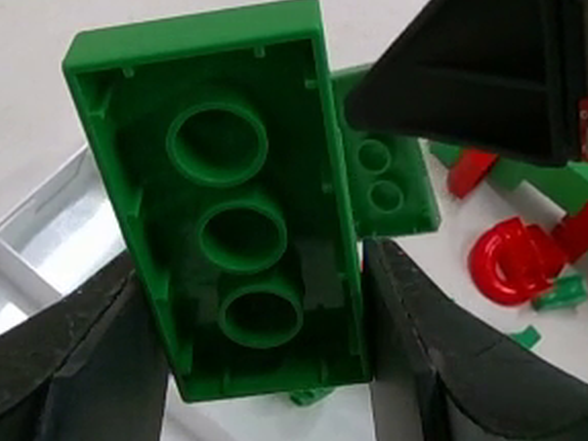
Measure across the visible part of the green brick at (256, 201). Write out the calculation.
Physical span ≈ 3.2 cm
Endpoints: (119, 223), (348, 187)
Span in pixels = √((348 - 119)² + (223 - 187)²) = 232 px
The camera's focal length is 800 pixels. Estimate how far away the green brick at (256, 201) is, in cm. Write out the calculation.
Depth = focal length · physical span / span in pixels = 800 · 3.2 / 232 = 11.0 cm
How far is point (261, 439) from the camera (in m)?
0.379
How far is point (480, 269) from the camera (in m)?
0.475
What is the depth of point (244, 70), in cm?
10.5
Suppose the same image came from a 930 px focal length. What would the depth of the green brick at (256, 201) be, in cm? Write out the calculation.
Depth = focal length · physical span / span in pixels = 930 · 3.2 / 232 = 12.8 cm
